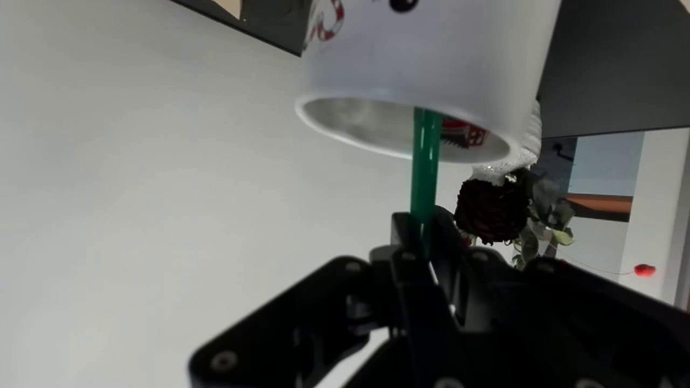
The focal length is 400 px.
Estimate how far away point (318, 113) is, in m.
0.170
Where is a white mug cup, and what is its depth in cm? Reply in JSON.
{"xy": [442, 55], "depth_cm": 12.0}
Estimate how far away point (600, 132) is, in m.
0.394
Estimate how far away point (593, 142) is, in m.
2.872
